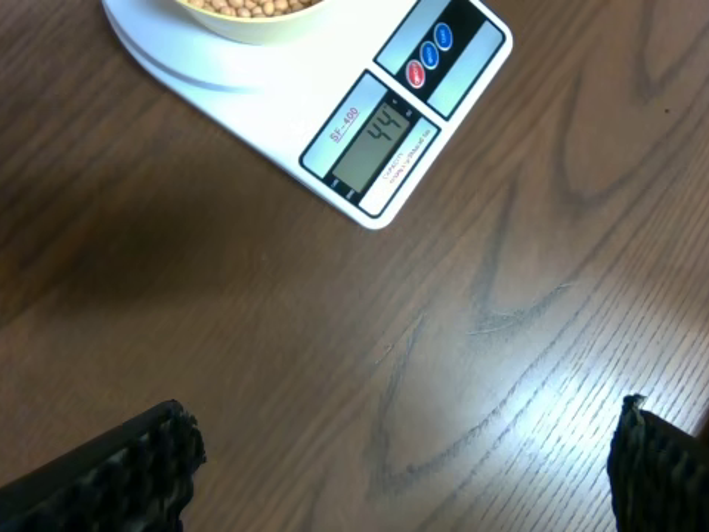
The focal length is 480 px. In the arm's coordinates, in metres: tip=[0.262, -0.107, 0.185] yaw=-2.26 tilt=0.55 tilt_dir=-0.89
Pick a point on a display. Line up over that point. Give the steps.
Display: at (374, 142)
Going straight down, the gripper lands at: (368, 348)
Offset right in the picture: about -0.001 m
Offset up in the picture: about 0.119 m
Picture right, in the arm's axes = (cos(yaw), sin(yaw)) = (cos(-2.26), sin(-2.26)) = (-0.636, -0.772)
Picture up, in the arm's axes = (-sin(yaw), cos(yaw)) = (0.772, -0.636)
Move = offset right * picture right + offset up * picture up = -0.001 * (-0.636, -0.772) + 0.119 * (0.772, -0.636) = (0.093, -0.075) m
Target = tip + move = (0.262, -0.107) + (0.093, -0.075) = (0.355, -0.182) m
Distance to move = sqrt(0.093^2 + (-0.075)^2) = 0.119 m
Lined up to begin with (within 0.02 m)? 0.119 >= 0.02, so no
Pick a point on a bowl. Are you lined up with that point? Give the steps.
Bowl: at (273, 30)
Going straight down, the gripper lands at: (368, 348)
Offset right in the picture: about -0.051 m
Offset up in the picture: about 0.153 m
Picture right, in the arm's axes = (cos(yaw), sin(yaw)) = (cos(-2.26), sin(-2.26)) = (-0.636, -0.772)
Picture up, in the arm's axes = (-sin(yaw), cos(yaw)) = (0.772, -0.636)
Move = offset right * picture right + offset up * picture up = -0.051 * (-0.636, -0.772) + 0.153 * (0.772, -0.636) = (0.151, -0.058) m
Target = tip + move = (0.262, -0.107) + (0.151, -0.058) = (0.413, -0.165) m
Distance to move = sqrt(0.151^2 + (-0.058)^2) = 0.162 m
Lined up (within 0.02 m)? 0.162 >= 0.02, so no
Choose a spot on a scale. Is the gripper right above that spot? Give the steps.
Scale: at (349, 101)
Going straight down, the gripper lands at: (368, 348)
Offset right in the picture: about -0.015 m
Offset up in the picture: about 0.141 m
Picture right, in the arm's axes = (cos(yaw), sin(yaw)) = (cos(-2.26), sin(-2.26)) = (-0.636, -0.772)
Picture up, in the arm's axes = (-sin(yaw), cos(yaw)) = (0.772, -0.636)
Move = offset right * picture right + offset up * picture up = -0.015 * (-0.636, -0.772) + 0.141 * (0.772, -0.636) = (0.118, -0.078) m
Target = tip + move = (0.262, -0.107) + (0.118, -0.078) = (0.380, -0.185) m
Distance to move = sqrt(0.118^2 + (-0.078)^2) = 0.141 m
Lined up (within 0.02 m)? 0.141 >= 0.02, so no
